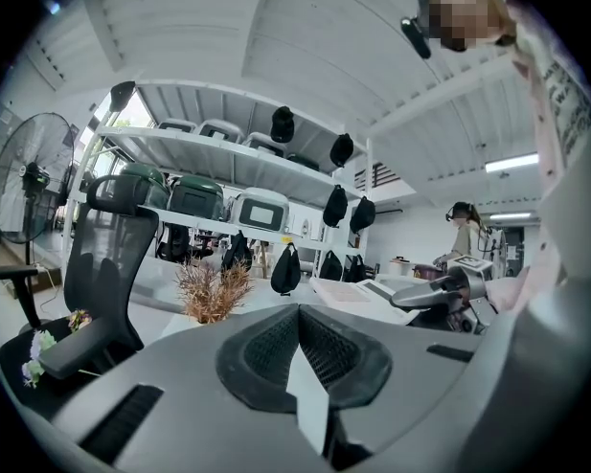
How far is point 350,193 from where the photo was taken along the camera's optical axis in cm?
97.1

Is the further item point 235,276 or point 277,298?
point 277,298

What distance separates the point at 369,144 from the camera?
1.068 m

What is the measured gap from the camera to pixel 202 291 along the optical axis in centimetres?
29.1

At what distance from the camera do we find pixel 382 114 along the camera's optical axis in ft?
4.797

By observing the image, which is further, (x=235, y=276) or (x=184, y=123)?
(x=184, y=123)

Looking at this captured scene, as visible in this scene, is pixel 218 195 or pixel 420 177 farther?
pixel 420 177

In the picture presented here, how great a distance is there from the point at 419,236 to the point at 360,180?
8.456ft

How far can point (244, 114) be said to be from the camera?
2.762ft

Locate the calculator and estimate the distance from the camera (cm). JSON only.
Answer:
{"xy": [364, 291], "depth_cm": 23.9}

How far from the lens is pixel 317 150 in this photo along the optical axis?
3.934 feet

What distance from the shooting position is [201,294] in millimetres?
286

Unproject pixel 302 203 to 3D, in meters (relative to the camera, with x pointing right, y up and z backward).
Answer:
(0.069, 0.340, -1.460)

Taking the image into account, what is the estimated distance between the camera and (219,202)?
787mm

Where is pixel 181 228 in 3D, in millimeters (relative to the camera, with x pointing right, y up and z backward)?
(-1164, 85, -1256)

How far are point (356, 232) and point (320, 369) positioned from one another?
37.99 inches

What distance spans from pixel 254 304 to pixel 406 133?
2897mm

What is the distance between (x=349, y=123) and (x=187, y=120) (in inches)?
72.86
